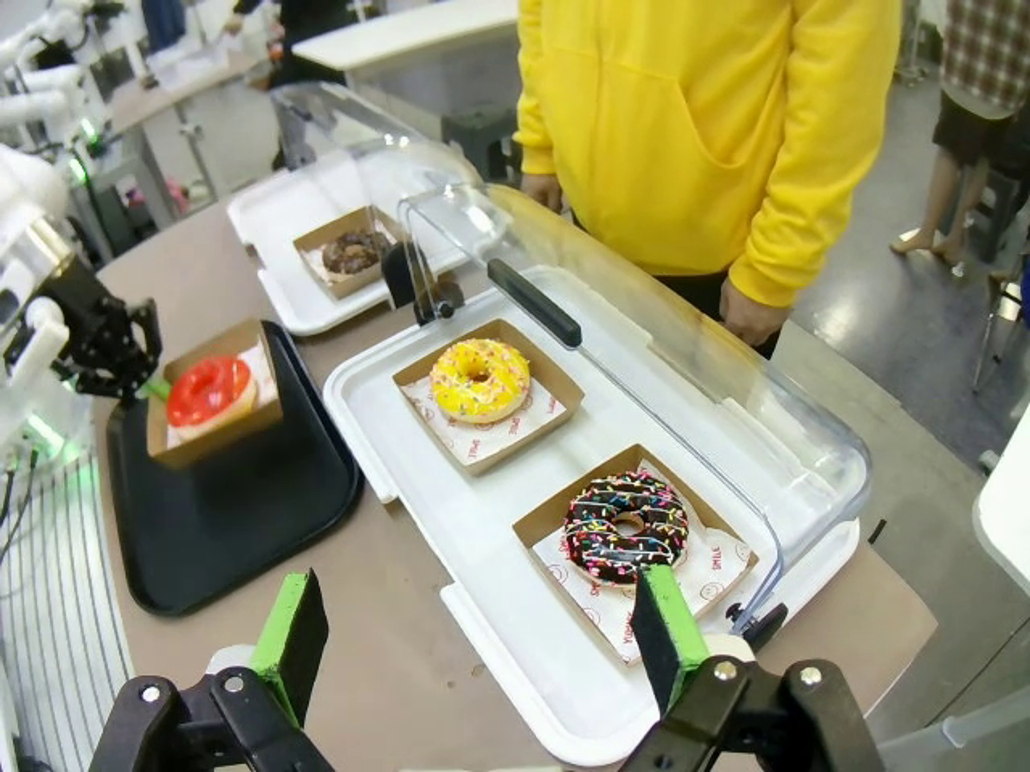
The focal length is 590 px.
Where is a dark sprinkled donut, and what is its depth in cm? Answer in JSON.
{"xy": [631, 497], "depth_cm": 45.7}
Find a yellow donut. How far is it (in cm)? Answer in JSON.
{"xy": [480, 377], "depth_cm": 57.5}
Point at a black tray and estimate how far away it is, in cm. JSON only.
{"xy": [201, 526], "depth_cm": 54.2}
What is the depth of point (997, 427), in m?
1.326
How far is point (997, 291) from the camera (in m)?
1.519
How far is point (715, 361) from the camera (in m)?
0.383
